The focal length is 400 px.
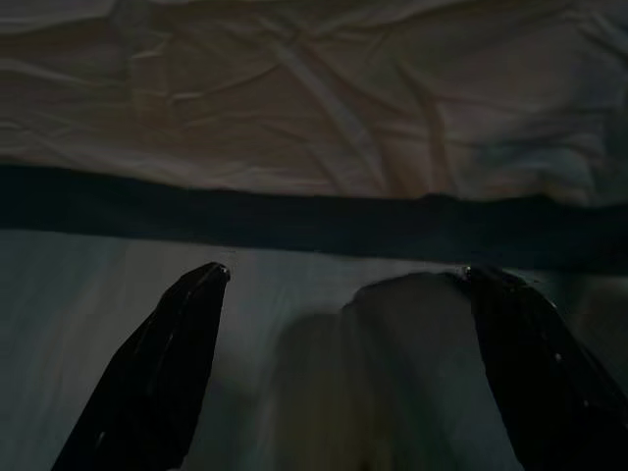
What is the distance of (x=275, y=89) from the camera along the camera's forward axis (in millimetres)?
236

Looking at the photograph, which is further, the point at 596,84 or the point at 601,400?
the point at 596,84

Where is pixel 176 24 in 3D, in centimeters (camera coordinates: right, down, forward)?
(-7.3, -11.0, 20.8)

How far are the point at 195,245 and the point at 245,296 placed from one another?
96mm

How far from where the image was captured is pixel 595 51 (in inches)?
7.48

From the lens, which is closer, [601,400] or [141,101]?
[601,400]

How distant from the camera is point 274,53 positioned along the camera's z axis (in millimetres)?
216

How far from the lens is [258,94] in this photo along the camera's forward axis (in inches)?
9.45

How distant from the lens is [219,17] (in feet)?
0.66

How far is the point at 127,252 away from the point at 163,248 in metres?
0.05

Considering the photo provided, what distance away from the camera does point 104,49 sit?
0.744ft

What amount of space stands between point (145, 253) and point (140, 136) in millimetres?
290

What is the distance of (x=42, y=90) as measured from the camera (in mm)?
259

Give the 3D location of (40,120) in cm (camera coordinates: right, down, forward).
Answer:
(-19.6, -8.1, 28.4)

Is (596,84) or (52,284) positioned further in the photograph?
(52,284)

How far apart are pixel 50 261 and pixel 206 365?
561mm

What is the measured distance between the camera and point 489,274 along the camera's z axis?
10.2 centimetres

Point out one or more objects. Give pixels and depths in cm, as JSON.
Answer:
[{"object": "pale floor", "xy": [295, 293], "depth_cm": 49.9}]
